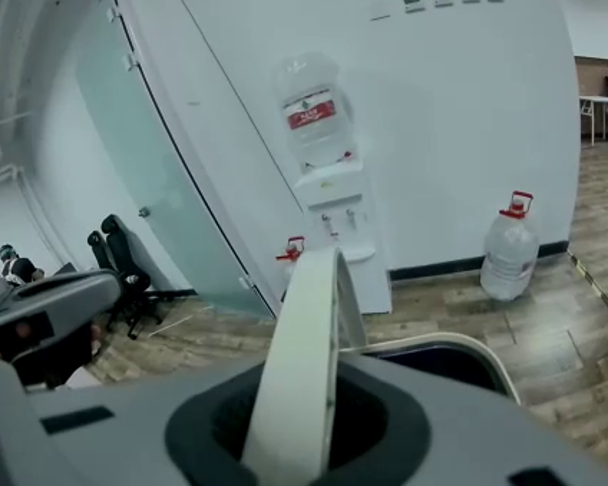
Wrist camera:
Pick the nearer of the surface at (482,225) and the surface at (516,238).

The surface at (516,238).

What's the range from the camera to the handle at (298,364) (metres)?

Around 0.066 m.

the depth at the surface at (502,255) (metres)?

Around 0.789 m.

Does the surface at (494,235) lie beyond 0.34 m of the camera?

Yep.

Could you estimate how far the surface at (354,185) is from the camera (metres)?

Around 0.796 m.

What's the depth to the surface at (499,222) (metres)?

Around 0.799 m.

